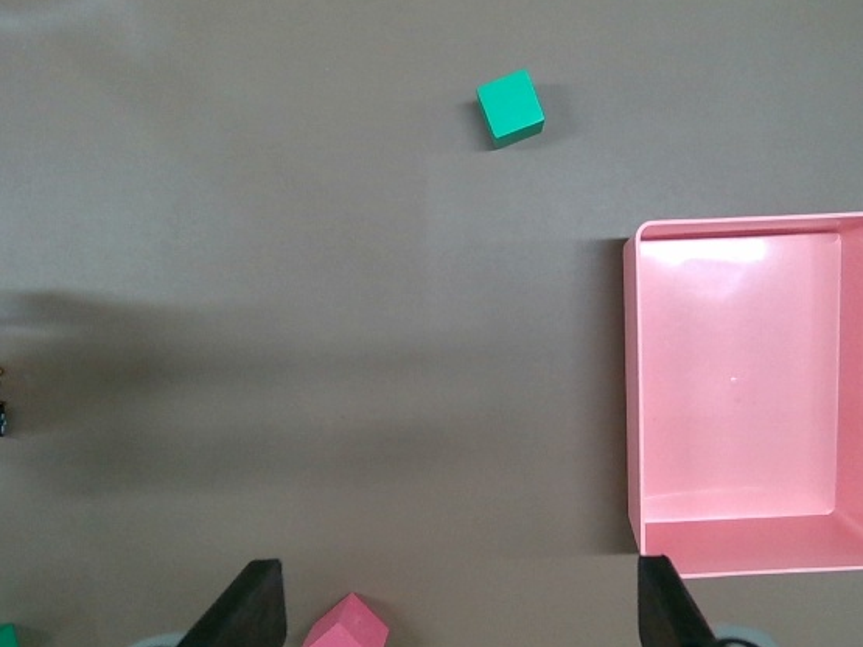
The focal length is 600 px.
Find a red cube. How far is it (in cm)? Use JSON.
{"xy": [344, 643], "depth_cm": 59.1}
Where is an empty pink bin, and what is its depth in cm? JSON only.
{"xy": [632, 391], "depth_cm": 58.4}
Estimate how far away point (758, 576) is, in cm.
65.1
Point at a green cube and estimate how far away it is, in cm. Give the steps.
Location: (510, 109)
Endpoints: (499, 78), (521, 138)
Span in pixels = sqrt((521 - 499)^2 + (138 - 78)^2) = 64 px
Physical span: about 5.6 cm
Depth = focal length * physical span / span in pixels = 600 * 5.6 / 64 = 52.5 cm
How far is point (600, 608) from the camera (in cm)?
65.8
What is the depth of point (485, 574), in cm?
65.4
